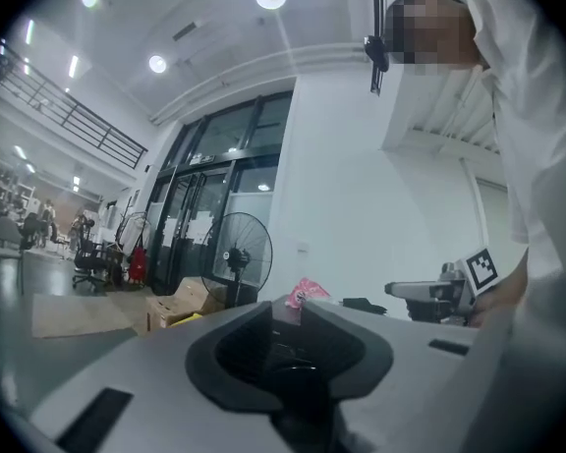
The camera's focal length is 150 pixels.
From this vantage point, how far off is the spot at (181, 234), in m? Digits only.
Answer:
2.40
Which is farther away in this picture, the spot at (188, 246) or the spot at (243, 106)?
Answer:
spot at (243, 106)
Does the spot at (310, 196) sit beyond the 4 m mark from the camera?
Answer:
no
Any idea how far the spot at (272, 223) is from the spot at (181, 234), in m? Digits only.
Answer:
1.94
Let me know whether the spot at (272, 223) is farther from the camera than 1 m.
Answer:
yes
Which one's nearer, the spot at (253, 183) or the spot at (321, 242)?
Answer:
spot at (321, 242)
